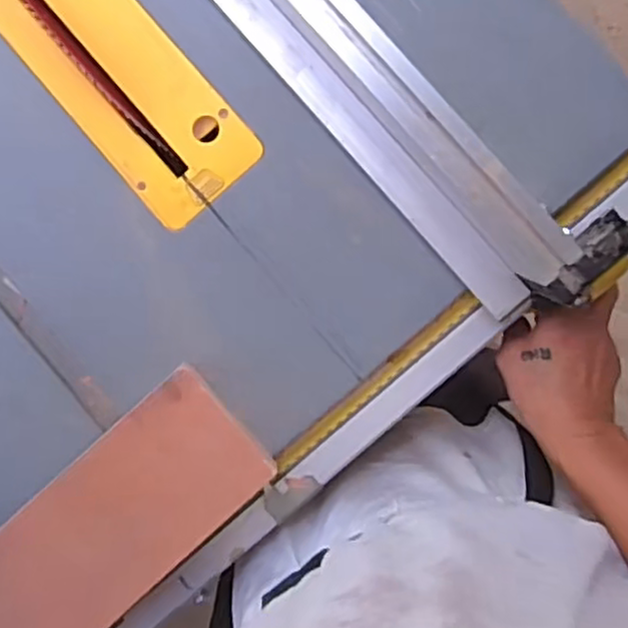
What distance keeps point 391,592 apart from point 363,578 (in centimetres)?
2.2

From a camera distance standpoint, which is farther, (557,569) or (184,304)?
(184,304)

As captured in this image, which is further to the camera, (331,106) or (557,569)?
(331,106)

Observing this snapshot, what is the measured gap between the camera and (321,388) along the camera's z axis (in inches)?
20.03

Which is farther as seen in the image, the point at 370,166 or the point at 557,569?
the point at 370,166

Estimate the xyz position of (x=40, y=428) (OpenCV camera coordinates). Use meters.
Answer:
(-0.209, 0.081, 0.529)

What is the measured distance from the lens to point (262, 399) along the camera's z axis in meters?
0.511

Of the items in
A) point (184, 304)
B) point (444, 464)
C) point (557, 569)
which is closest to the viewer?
point (557, 569)

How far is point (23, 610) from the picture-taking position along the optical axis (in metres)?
0.525

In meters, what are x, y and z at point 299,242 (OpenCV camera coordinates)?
(-0.011, -0.055, 0.489)

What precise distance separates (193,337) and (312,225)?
0.121 m

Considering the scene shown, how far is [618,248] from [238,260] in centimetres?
25.2

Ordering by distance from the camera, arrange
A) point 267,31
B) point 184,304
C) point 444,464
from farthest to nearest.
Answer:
point 444,464
point 184,304
point 267,31

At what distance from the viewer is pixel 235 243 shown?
1.612ft

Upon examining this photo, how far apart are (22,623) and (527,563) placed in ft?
1.187

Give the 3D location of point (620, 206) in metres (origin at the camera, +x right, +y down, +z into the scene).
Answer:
(0.216, -0.079, 0.476)

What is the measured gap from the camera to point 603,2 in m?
1.161

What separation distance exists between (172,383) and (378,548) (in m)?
0.180

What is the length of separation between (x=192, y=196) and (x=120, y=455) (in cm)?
19.0

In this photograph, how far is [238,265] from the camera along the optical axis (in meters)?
0.494

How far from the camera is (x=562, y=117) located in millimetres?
454

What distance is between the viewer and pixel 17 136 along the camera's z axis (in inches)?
19.04

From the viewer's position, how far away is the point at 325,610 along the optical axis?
377 millimetres
